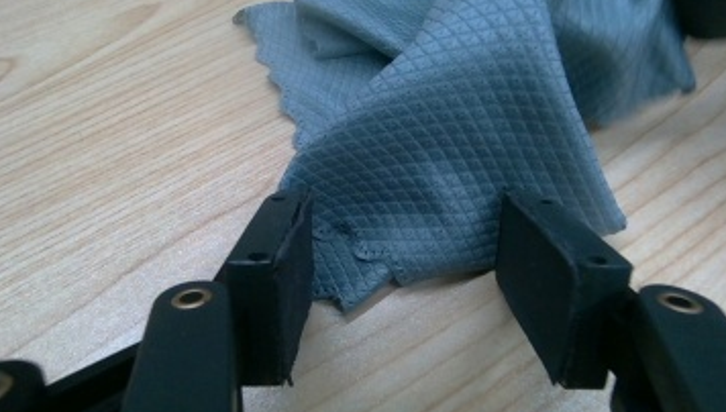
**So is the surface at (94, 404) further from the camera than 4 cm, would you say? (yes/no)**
Yes.

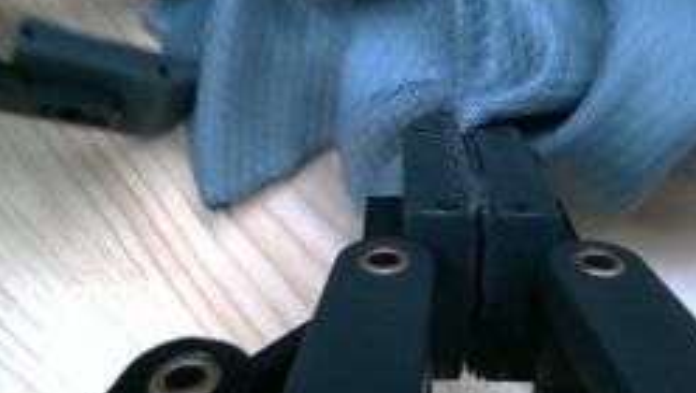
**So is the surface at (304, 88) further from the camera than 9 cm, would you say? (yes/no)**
Yes.

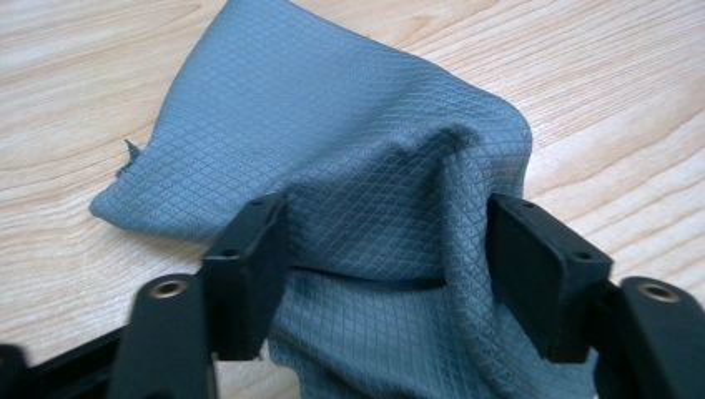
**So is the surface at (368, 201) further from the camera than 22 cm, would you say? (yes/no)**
No.

